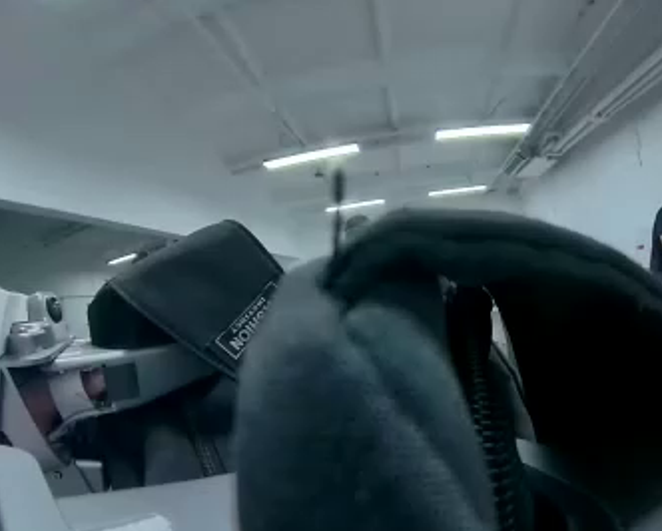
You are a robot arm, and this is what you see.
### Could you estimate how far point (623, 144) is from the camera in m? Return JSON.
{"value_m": 2.52}

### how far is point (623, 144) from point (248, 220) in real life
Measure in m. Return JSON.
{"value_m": 6.38}

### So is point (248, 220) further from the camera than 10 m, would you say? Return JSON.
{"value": false}

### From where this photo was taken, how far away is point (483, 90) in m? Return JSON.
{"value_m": 3.61}

